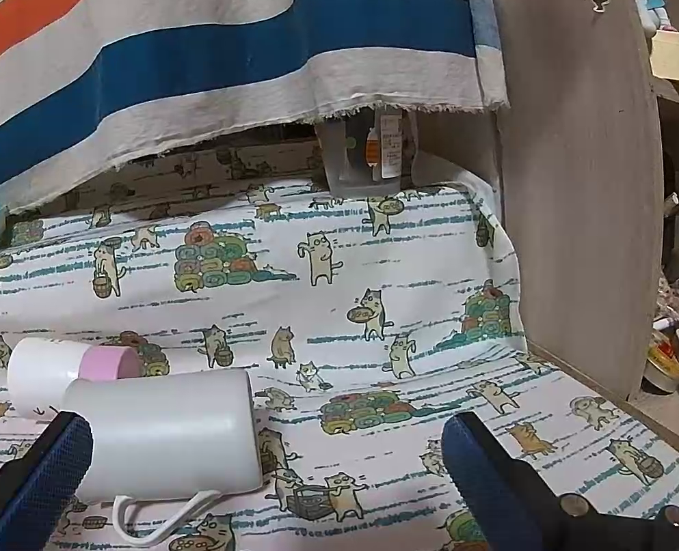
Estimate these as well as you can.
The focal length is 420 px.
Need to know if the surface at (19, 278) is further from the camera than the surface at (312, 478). Yes
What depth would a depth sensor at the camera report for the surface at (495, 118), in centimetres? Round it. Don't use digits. Forty-two centimetres
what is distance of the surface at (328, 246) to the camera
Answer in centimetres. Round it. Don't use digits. Forty centimetres
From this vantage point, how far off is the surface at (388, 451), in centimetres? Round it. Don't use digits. Twenty-seven centimetres
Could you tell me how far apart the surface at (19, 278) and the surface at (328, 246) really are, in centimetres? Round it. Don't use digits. Thirty-one centimetres
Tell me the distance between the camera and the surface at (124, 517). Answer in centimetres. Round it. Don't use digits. Nineteen centimetres
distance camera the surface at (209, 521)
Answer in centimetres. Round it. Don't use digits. Twenty-one centimetres
